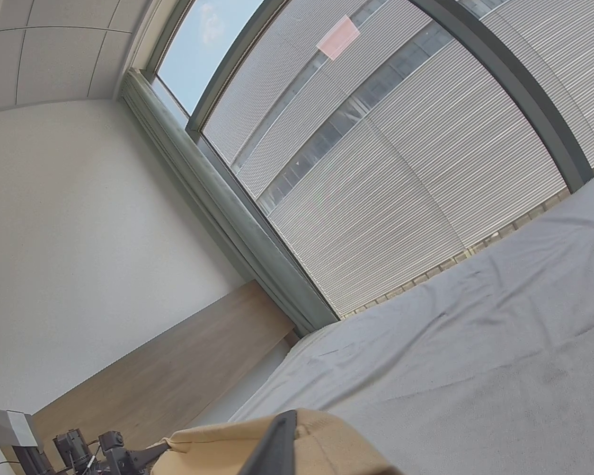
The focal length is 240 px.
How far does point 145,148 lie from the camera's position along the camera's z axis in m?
1.66

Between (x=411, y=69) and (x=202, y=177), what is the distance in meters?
1.24

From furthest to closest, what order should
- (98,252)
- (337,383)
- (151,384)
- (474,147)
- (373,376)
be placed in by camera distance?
(98,252)
(474,147)
(151,384)
(337,383)
(373,376)

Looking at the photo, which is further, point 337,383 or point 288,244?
point 288,244

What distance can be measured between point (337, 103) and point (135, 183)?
129.2 cm

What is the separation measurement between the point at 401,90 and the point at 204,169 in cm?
113.5

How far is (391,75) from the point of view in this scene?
1.00m

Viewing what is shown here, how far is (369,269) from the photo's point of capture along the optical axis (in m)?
1.24

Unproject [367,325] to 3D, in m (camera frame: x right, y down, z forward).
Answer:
(0.287, 0.351, 0.929)

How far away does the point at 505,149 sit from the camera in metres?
0.82

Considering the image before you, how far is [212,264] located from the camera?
57.30 inches

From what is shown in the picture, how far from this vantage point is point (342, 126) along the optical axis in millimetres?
1172

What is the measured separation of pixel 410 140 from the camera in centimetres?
102.7

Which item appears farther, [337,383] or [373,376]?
[337,383]

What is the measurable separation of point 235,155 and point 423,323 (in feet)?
4.76

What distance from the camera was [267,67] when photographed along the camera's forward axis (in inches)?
51.47

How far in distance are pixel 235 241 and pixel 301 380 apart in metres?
0.90

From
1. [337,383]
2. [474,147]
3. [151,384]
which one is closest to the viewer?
[337,383]

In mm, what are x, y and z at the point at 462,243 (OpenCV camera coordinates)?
(738, 1, 978)

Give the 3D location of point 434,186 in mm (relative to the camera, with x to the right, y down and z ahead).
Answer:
(600, -241, 1009)

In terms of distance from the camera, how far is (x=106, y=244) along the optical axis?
1.09 m

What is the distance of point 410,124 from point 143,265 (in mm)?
1456

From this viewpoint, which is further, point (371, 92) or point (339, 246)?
point (339, 246)
